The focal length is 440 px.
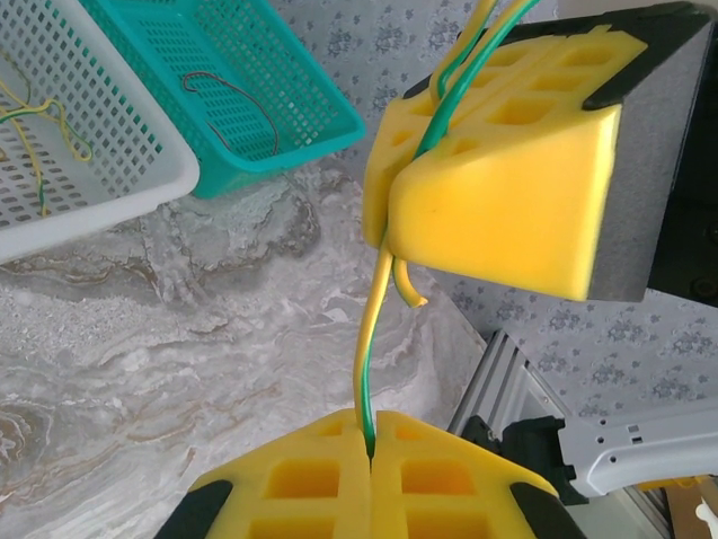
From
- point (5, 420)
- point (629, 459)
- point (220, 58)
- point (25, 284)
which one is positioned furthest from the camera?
point (220, 58)

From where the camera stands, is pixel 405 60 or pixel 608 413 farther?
pixel 608 413

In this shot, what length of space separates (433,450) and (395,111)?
6.9 centimetres

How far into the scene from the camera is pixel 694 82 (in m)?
0.083

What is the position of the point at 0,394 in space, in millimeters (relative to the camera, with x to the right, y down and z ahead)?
(-243, 84, 299)

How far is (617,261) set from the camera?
3.32 inches

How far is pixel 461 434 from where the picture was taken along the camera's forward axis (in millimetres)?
569

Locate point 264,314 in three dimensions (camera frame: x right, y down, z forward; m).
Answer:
(-0.100, 0.047, 0.470)

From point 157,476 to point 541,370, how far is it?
64.2 centimetres

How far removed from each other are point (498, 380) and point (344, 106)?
1.532ft

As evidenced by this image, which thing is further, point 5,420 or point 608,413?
point 608,413

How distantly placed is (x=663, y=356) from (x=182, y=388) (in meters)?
0.678

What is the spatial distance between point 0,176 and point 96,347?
0.538ft

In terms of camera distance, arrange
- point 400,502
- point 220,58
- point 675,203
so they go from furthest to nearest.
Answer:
point 220,58, point 675,203, point 400,502

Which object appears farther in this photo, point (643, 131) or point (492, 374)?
point (492, 374)

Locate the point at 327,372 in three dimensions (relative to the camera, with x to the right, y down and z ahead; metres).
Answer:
(-0.034, 0.113, 0.484)

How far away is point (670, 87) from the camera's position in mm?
77

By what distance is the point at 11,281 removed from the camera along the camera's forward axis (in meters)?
0.337

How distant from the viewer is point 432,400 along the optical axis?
56.6cm

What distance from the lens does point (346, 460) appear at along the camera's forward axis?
0.228 ft

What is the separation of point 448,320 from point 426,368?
11.2cm

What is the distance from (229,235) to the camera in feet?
1.622

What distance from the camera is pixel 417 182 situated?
0.071 m
